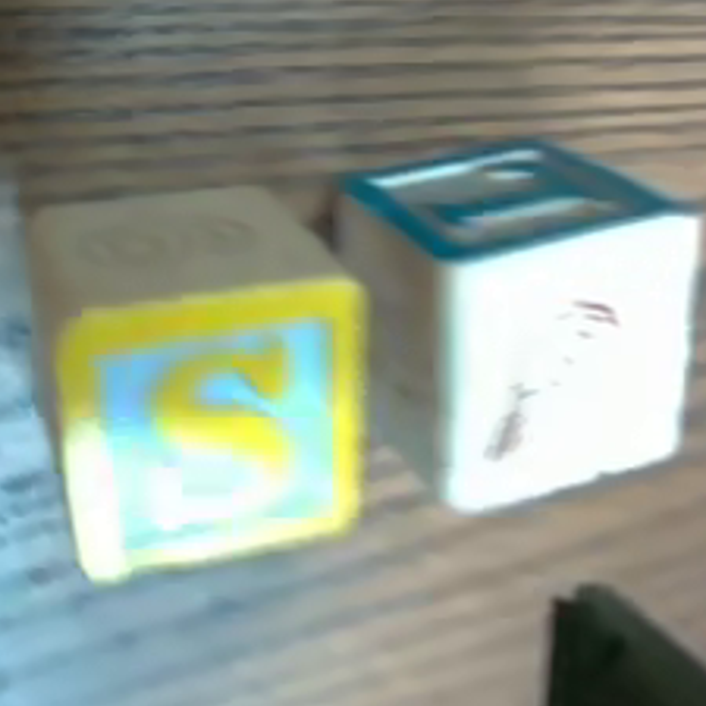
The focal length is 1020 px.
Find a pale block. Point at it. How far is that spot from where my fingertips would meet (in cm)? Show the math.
Where the fingertips would meet: at (226, 642), depth ~ 9.5 cm
Pale block: at (522, 252), depth ~ 10.2 cm
Ahead = object depth - fingertip depth = 10.2 - 9.5 = 0.7 cm
Right of the fingertips ~ 3.0 cm
Down from the fingertips ~ -3.7 cm
Total distance = sqrt(ahead**2 + right**2 + down**2) = sqrt(0.7**2 + 3.0**2 + (-3.7)**2) = 4.8 cm
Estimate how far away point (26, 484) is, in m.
0.130
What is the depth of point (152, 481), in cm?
9.9
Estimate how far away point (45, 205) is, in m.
0.117
